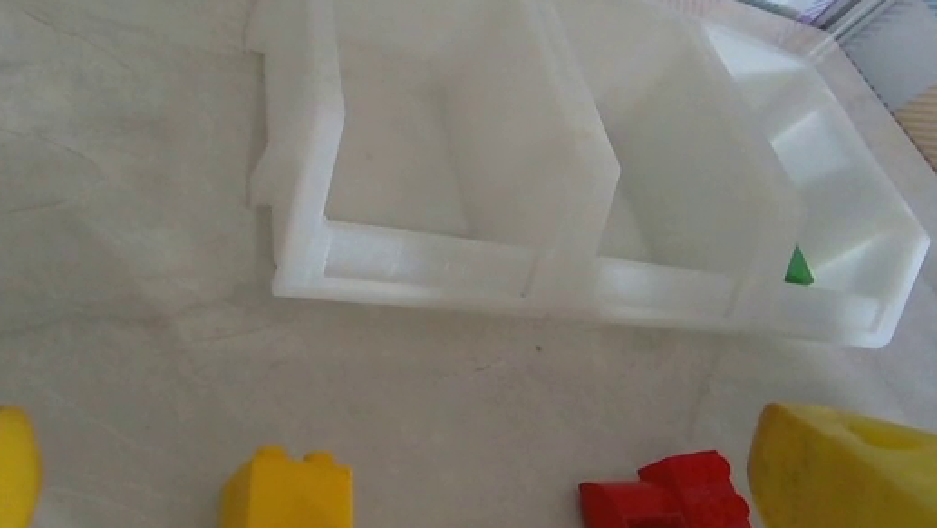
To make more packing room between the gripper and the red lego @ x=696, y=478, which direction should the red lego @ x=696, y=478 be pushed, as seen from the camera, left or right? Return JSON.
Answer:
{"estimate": "right"}
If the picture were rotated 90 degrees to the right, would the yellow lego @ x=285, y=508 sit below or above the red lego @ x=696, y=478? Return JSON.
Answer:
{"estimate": "above"}
